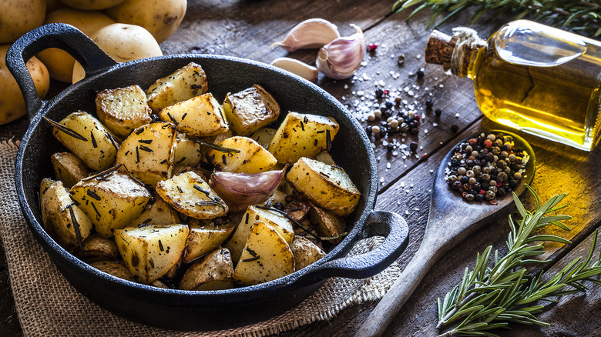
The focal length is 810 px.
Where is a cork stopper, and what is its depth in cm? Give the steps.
Position in the image: (440, 49)
Edges: (440, 31), (444, 70)
Size in the image = sqrt((444 - 440)**2 + (70 - 31)**2) = 39 px
Actual size ~ 2.5 cm
Distance from the camera = focal length * actual size / size in the image = 810 * 2.5 / 39 = 51.9 cm
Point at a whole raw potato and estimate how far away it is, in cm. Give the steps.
Position in the image: (122, 45)
Edges: (75, 62), (152, 37)
Size in the image = sqrt((152 - 75)**2 + (62 - 37)**2) = 81 px
Actual size ~ 5.0 cm
Distance from the camera = focal length * actual size / size in the image = 810 * 5.0 / 81 = 50.0 cm
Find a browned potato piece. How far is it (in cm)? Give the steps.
Position in the image: (110, 200)
Edges: (72, 196), (147, 202)
Size in the image = sqrt((147 - 72)**2 + (202 - 196)**2) = 75 px
Actual size ~ 3.7 cm
Distance from the camera = focal length * actual size / size in the image = 810 * 3.7 / 75 = 40.0 cm
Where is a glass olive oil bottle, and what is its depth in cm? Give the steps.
Position in the image: (529, 78)
Edges: (431, 35), (599, 108)
Size in the image = sqrt((599 - 431)**2 + (108 - 35)**2) = 183 px
Actual size ~ 11.1 cm
Distance from the camera = focal length * actual size / size in the image = 810 * 11.1 / 183 = 49.1 cm
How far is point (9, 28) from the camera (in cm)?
48.8
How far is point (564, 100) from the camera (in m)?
0.477
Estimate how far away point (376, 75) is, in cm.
55.9
